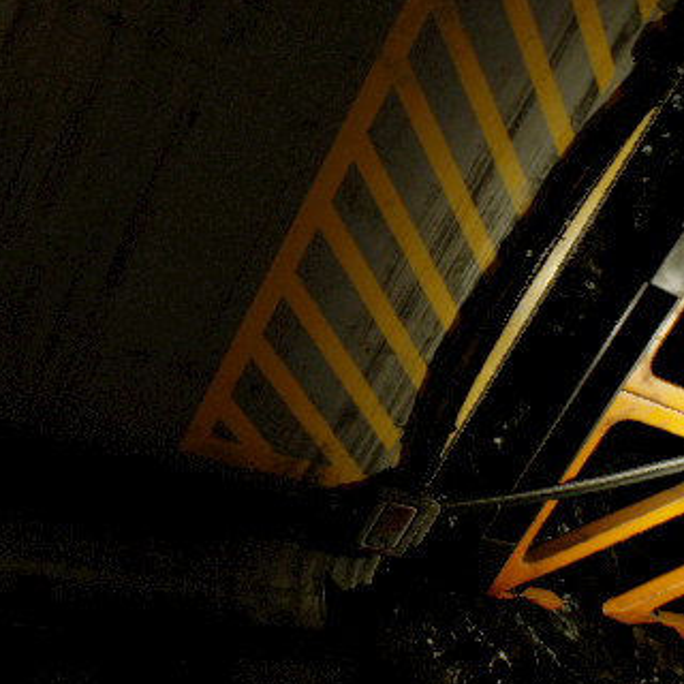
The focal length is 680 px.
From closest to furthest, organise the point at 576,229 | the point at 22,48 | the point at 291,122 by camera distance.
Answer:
1. the point at 22,48
2. the point at 291,122
3. the point at 576,229

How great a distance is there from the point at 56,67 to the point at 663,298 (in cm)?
497

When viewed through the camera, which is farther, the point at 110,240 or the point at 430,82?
the point at 430,82

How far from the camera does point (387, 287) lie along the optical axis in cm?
469

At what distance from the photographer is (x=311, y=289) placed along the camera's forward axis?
444cm

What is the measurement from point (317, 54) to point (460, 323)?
222 centimetres

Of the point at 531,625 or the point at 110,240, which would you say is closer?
the point at 110,240

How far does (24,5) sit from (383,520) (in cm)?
431

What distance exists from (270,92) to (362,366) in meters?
2.05

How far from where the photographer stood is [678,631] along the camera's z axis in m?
8.53

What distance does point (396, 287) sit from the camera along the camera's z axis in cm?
472

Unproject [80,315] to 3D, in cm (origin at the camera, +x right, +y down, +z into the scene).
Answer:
(-155, -16, 386)

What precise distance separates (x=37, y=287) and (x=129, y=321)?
1.92 feet

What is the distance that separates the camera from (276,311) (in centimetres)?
441

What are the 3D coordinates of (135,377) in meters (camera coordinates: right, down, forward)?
(-1.30, 0.22, 4.21)

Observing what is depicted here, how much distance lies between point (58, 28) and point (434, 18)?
214 cm

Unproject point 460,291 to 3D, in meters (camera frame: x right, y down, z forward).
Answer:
(0.80, -0.38, 4.96)

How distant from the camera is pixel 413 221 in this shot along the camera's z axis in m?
4.52

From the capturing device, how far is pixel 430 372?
5213 mm

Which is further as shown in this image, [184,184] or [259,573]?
[259,573]

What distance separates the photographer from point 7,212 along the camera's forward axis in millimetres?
3400

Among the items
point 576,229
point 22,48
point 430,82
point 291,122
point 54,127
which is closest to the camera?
point 22,48

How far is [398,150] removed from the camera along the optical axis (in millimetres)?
4220
